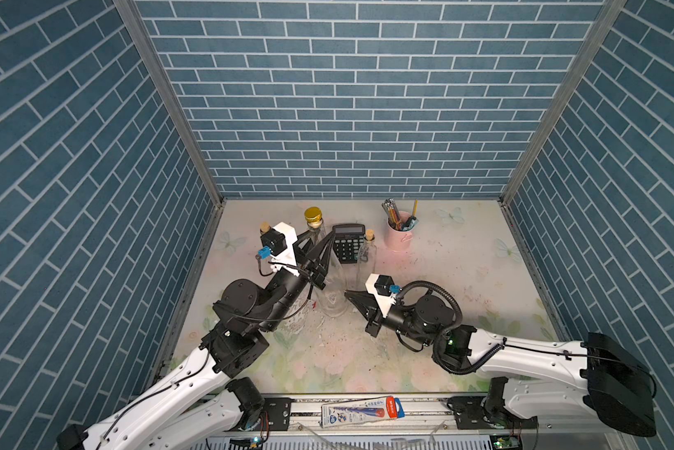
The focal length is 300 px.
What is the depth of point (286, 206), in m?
1.22
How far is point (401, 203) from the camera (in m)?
0.99
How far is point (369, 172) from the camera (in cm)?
117.4
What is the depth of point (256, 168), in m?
1.16
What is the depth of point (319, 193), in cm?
126.2
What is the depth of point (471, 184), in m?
1.23
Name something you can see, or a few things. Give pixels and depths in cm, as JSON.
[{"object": "pens in bucket", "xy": [389, 205], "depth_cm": 97.0}]
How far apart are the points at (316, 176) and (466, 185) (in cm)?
60.9
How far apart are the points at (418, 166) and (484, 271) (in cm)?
44.7
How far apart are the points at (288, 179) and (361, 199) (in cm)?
30.7
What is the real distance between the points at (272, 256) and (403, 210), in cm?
63.7
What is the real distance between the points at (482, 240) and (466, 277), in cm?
18.2
